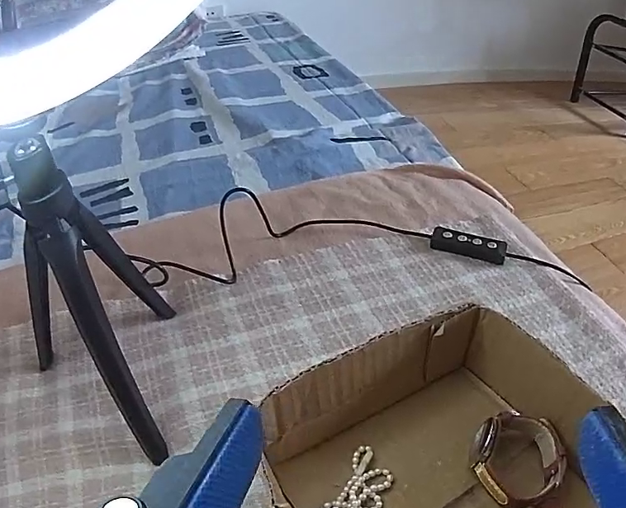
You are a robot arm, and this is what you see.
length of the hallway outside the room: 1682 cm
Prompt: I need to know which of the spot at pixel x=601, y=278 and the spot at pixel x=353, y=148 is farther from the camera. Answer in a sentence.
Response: The farther one is the spot at pixel x=601, y=278.

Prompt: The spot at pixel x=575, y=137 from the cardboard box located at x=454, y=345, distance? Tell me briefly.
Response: Approximately 1402 millimetres.

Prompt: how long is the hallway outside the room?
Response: the hallway outside the room is 1682 cm long.

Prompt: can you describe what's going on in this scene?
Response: an open cardboard box with a string of pearly beads and a wristwatch inside sits on a plaid cloth, with blue gripper tips reaching in from the bottom edge. a bright ring light on a black tripod stands to the left, and its cable with a small button control runs across the cloth. behind that there's blue patterned fabric, and a wooden floor shows on the right.

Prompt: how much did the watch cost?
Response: there's no way to tell the watch's price from the photo.

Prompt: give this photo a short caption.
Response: a gripper hovers over an open box of jewelry beside a glowing light on a tripod.

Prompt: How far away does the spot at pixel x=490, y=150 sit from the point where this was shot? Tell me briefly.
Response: About 1343 millimetres.

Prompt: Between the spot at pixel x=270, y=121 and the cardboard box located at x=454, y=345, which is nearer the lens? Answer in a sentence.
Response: The cardboard box located at x=454, y=345 is the nearer one.

